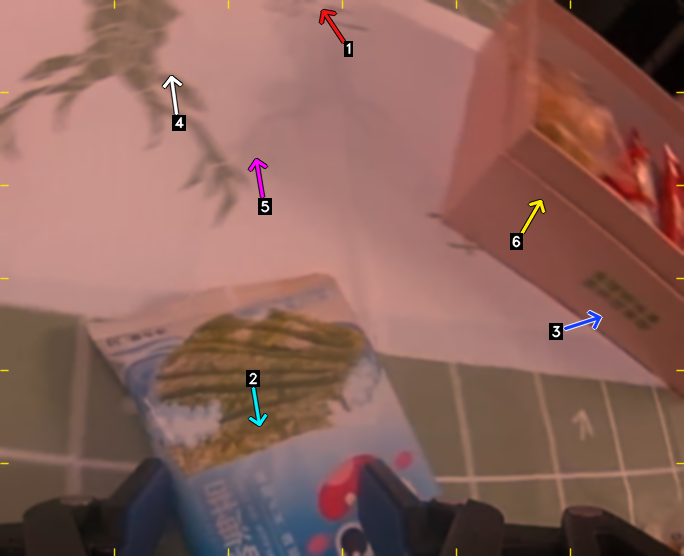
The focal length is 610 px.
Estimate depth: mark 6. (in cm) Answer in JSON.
{"answer_cm": 26.4}
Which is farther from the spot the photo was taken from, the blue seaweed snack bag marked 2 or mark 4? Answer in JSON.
{"answer": "mark 4"}
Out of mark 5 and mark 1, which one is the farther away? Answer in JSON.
{"answer": "mark 1"}
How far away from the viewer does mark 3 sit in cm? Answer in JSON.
{"answer_cm": 29.9}
